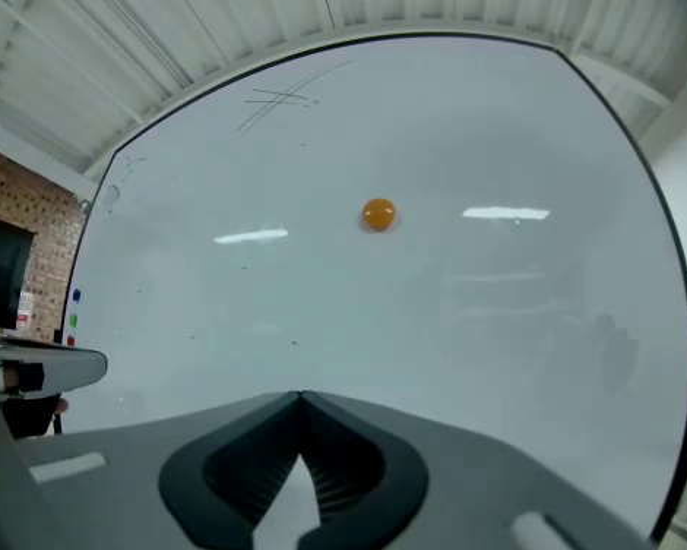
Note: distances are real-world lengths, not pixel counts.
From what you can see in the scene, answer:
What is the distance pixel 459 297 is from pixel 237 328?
21.1cm

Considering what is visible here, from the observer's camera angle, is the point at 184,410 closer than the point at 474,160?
Yes

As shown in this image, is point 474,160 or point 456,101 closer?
point 474,160

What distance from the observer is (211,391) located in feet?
0.614

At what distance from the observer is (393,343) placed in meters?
0.182

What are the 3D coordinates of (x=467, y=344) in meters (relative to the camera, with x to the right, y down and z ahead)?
(0.104, 0.056, 0.173)

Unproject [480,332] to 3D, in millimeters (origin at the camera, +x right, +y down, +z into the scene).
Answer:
(116, 47, 174)

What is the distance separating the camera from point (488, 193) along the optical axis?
208mm

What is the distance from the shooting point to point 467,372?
0.167 m

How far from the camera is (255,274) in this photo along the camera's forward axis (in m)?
0.219

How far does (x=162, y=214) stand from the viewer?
0.278 m

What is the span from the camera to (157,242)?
10.30 inches

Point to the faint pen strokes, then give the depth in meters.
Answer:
(278, 97), 0.316 meters

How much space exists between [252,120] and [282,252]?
26.6 cm

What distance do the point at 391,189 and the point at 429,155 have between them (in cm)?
6.6

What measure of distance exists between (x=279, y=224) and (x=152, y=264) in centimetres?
21.3

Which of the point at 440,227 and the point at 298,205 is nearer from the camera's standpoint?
the point at 440,227

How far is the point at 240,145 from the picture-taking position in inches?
11.39
